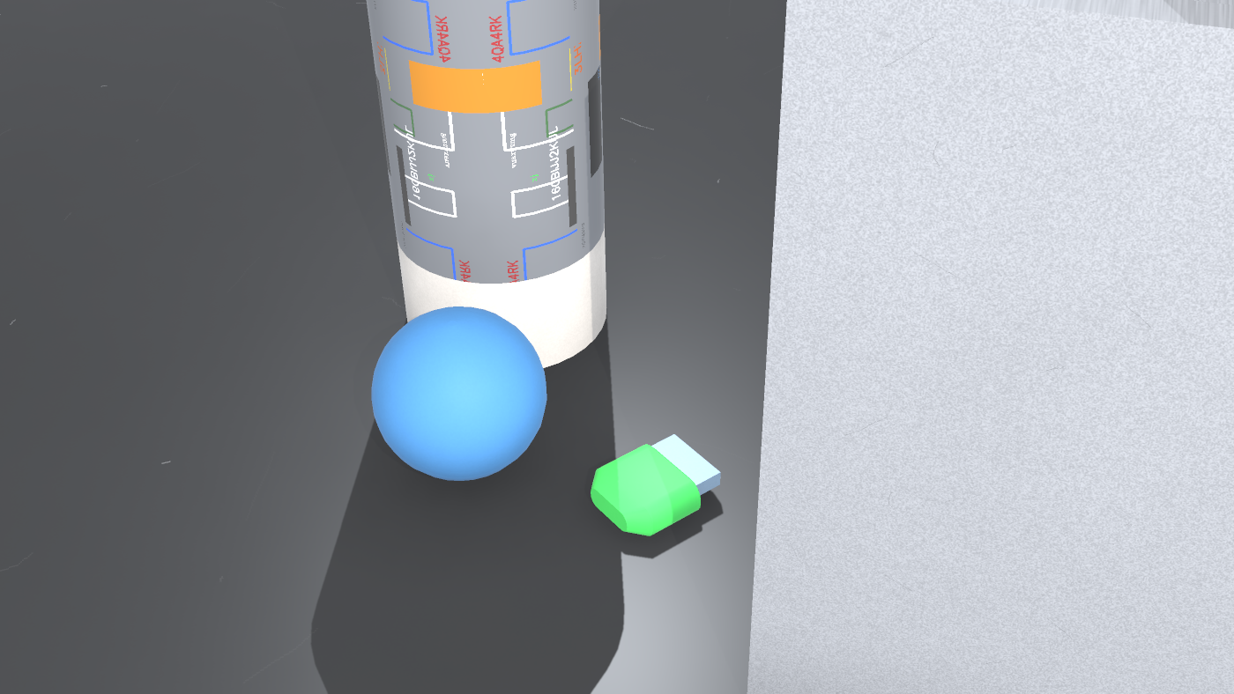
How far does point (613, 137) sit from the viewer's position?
0.672 metres

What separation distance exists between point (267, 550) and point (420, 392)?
72mm

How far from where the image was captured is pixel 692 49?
741 millimetres

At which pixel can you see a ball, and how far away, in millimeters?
(458, 393), 455 millimeters

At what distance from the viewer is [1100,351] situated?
310 millimetres

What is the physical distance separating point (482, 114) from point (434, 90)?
1.7cm

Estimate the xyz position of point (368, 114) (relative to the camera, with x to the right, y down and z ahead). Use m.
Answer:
(-0.116, -0.109, 0.694)

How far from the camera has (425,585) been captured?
1.491 feet

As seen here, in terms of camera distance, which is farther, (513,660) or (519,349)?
(519,349)

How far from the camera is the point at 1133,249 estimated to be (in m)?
0.294

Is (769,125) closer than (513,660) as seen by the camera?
No

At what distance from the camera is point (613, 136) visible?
0.673 meters

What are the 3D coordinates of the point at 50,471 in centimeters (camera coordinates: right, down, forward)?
(-19.0, 4.2, 49.9)

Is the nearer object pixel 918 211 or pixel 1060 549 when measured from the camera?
pixel 918 211

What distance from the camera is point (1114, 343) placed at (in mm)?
308

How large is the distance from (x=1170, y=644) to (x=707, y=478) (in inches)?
6.42

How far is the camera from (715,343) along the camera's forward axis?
0.549m

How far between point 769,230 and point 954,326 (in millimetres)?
295
